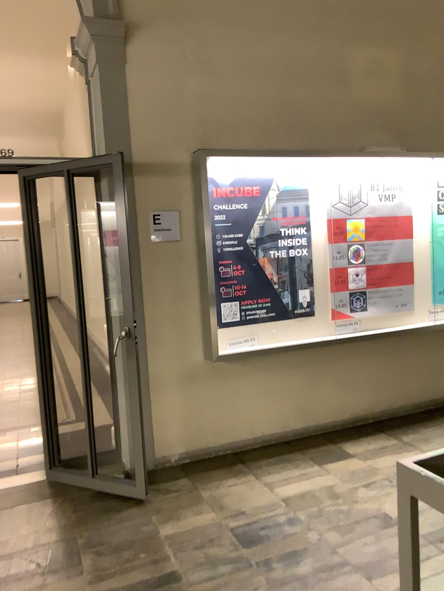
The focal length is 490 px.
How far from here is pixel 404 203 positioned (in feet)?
13.6

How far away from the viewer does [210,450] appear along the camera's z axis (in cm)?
364

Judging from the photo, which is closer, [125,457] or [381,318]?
[125,457]

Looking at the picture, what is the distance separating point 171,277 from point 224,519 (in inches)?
63.1

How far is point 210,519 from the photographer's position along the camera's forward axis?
2779mm

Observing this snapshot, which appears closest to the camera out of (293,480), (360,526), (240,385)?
(360,526)

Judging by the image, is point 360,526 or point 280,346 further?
point 280,346

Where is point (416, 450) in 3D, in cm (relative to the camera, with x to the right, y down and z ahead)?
(139, 115, 352)

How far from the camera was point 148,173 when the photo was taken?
3.38 meters

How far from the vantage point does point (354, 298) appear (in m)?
4.00

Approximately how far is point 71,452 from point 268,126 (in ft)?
8.93

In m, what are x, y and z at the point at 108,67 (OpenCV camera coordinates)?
(-0.73, -1.45, 3.22)

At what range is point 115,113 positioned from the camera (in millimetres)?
3260

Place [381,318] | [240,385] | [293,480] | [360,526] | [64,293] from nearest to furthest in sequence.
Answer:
1. [360,526]
2. [293,480]
3. [64,293]
4. [240,385]
5. [381,318]

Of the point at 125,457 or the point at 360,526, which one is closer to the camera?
the point at 360,526

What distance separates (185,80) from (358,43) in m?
1.52

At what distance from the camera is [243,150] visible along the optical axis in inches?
143

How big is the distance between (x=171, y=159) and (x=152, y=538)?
7.80 feet

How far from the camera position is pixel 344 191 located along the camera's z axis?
392 cm

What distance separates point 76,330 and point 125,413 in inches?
27.8

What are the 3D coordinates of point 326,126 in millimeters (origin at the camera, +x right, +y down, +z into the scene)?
(824, -1273, 3867)

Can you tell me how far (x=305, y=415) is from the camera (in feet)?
13.0

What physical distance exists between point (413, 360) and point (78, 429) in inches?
112
